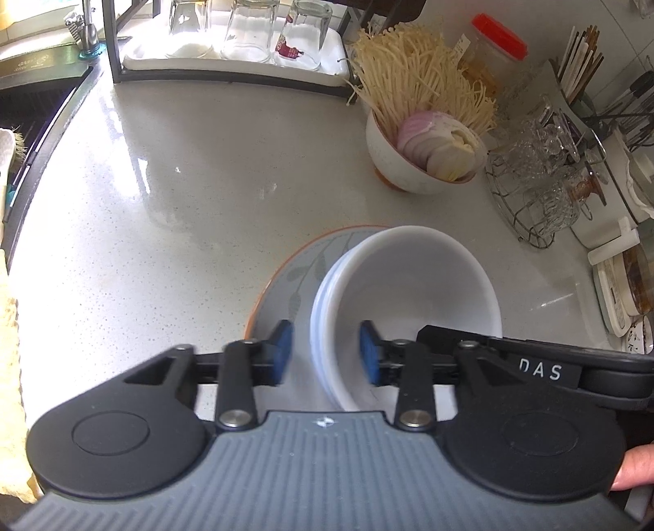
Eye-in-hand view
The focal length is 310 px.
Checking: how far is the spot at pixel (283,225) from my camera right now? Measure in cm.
25.2 centimeters
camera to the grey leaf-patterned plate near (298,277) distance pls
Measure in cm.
19.0 centimeters
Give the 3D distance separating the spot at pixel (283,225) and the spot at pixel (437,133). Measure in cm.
14.4 centimeters
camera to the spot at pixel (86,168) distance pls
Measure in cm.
20.7 centimeters
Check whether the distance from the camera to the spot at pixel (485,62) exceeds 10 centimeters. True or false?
True
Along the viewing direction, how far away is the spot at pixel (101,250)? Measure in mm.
192 millimeters
